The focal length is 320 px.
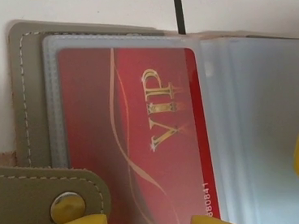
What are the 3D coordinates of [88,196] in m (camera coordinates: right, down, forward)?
(-0.017, 0.024, 0.091)

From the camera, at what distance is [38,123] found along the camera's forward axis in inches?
4.04

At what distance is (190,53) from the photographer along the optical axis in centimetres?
12.7

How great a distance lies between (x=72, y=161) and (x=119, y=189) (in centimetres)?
1.8

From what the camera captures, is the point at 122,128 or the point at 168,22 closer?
the point at 122,128

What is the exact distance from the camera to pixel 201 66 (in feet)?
0.424

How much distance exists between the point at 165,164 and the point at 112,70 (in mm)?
38

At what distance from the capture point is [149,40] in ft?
0.395

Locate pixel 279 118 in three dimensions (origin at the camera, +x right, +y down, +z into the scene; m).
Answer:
(0.059, 0.003, 0.147)

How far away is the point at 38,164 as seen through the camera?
9.9 centimetres

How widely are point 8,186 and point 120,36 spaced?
0.063 m

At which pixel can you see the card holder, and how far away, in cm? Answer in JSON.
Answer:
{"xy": [25, 103], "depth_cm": 10.3}

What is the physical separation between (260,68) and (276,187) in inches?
2.08

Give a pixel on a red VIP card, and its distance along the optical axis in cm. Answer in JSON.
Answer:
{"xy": [131, 145], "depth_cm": 10.9}

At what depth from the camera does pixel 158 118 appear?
11.6 centimetres

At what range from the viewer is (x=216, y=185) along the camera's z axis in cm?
12.5

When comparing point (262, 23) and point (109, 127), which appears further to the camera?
point (262, 23)

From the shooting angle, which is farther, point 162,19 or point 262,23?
point 262,23

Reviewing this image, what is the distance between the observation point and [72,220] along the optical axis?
0.288 feet
